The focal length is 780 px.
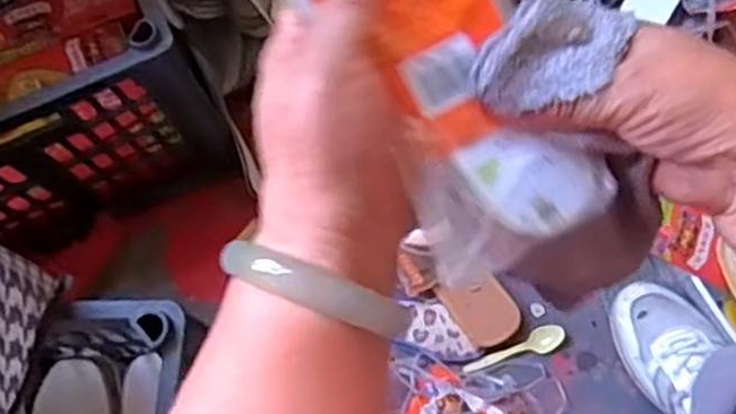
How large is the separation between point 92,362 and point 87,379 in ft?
0.044

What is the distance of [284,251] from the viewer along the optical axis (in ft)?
0.931

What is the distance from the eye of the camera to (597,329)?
80.0cm

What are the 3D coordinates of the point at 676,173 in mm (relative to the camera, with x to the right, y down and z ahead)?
(127, -14, 309)

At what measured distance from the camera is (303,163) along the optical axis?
0.278 meters

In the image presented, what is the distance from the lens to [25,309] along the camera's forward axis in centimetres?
53.2

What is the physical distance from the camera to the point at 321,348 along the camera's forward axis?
0.903ft

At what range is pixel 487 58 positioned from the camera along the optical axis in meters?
0.300

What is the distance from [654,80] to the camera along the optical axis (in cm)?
28.4

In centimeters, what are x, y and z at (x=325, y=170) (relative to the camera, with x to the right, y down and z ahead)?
(-1.4, -1.4, 27.6)

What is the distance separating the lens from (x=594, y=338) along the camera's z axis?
0.797 metres

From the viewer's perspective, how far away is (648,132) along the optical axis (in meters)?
0.290

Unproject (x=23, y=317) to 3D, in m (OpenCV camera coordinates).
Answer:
(-0.221, 0.069, 0.531)
